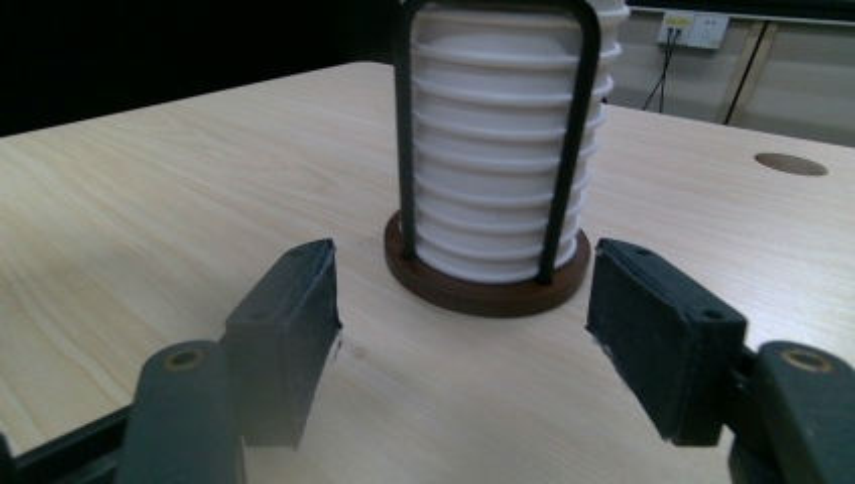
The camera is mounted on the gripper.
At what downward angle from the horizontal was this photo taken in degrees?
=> 33
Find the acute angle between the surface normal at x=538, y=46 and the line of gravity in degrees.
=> 82
